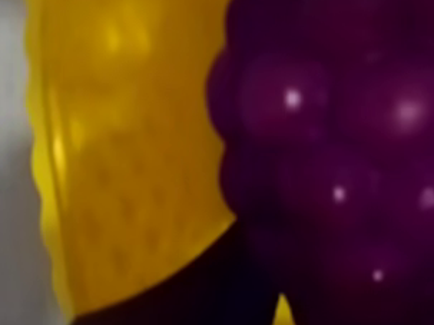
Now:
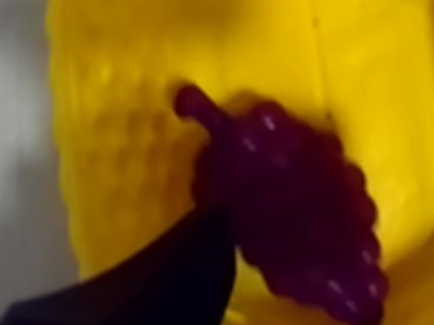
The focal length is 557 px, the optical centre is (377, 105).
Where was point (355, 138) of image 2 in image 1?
hidden
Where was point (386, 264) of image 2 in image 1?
hidden
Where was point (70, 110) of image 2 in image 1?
[54, 136]
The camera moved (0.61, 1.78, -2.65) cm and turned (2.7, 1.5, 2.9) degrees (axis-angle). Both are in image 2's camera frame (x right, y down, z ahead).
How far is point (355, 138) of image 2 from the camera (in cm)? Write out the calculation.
Match in image 1: hidden, so can't triangulate
Depth by eye ≈ 28.0 cm
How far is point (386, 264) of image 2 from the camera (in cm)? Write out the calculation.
Match in image 1: hidden, so can't triangulate
Depth by eye ≈ 27.9 cm
